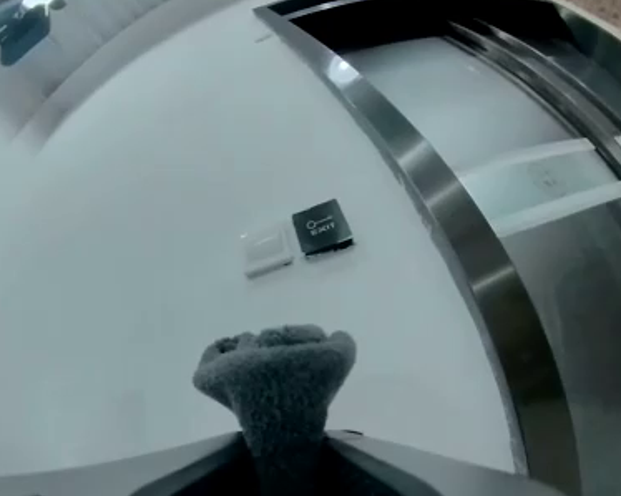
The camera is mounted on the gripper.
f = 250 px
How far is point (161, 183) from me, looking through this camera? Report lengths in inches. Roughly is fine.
25 inches
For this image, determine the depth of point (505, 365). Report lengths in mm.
233 millimeters
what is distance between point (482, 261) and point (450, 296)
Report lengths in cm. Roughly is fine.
6 centimeters
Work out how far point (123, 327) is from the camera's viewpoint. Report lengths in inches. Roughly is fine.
17 inches
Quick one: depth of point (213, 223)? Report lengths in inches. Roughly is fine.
20 inches
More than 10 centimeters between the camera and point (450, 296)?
yes
